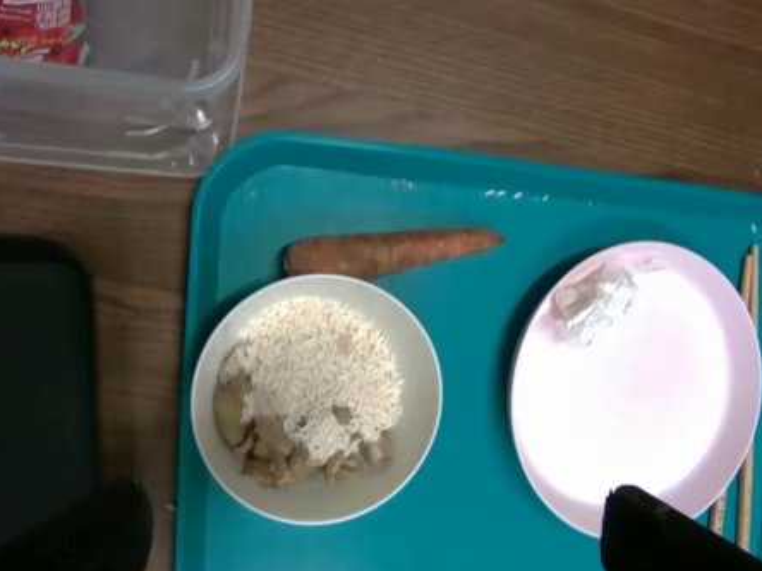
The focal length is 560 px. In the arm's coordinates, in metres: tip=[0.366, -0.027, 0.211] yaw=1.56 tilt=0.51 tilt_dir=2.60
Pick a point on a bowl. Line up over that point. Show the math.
Bowl: pixel (314, 503)
Where the gripper would land: (271, 365)
Error right in the image: about 0.020 m
Error up in the image: about -0.067 m
Image right, in the arm's axes = (cos(yaw), sin(yaw)) = (cos(1.56), sin(1.56)) = (0.011, 1.000)
Image up, in the arm's axes = (-sin(yaw), cos(yaw)) = (-1.000, 0.011)
Move = error right * image right + error up * image up = 0.020 * (0.011, 1.000) + (-0.067) * (-1.000, 0.011) = (0.067, 0.019) m
Goal = tip + move = (0.366, -0.027) + (0.067, 0.019) = (0.433, -0.008) m
Length of the move = sqrt(0.067^2 + 0.019^2) = 0.070 m
Already lined up (within 0.02 m)? 0.070 >= 0.02, so no
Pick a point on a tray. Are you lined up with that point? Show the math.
Tray: pixel (464, 549)
Where the gripper would land: (271, 365)
Error right in the image: about 0.118 m
Error up in the image: about -0.117 m
Image right, in the arm's axes = (cos(yaw), sin(yaw)) = (cos(1.56), sin(1.56)) = (0.011, 1.000)
Image up, in the arm's axes = (-sin(yaw), cos(yaw)) = (-1.000, 0.011)
Move = error right * image right + error up * image up = 0.118 * (0.011, 1.000) + (-0.117) * (-1.000, 0.011) = (0.118, 0.117) m
Goal = tip + move = (0.366, -0.027) + (0.118, 0.117) = (0.484, 0.090) m
Length of the move = sqrt(0.118^2 + 0.117^2) = 0.166 m
Lined up (within 0.02 m)? 0.166 >= 0.02, so no
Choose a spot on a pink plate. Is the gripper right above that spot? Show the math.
Pink plate: pixel (635, 403)
Where the gripper would land: (271, 365)
Error right in the image: about 0.235 m
Error up in the image: about -0.031 m
Image right, in the arm's axes = (cos(yaw), sin(yaw)) = (cos(1.56), sin(1.56)) = (0.011, 1.000)
Image up, in the arm's axes = (-sin(yaw), cos(yaw)) = (-1.000, 0.011)
Move = error right * image right + error up * image up = 0.235 * (0.011, 1.000) + (-0.031) * (-1.000, 0.011) = (0.034, 0.235) m
Goal = tip + move = (0.366, -0.027) + (0.034, 0.235) = (0.400, 0.208) m
Length of the move = sqrt(0.034^2 + 0.235^2) = 0.237 m
Lined up (within 0.02 m)? 0.237 >= 0.02, so no
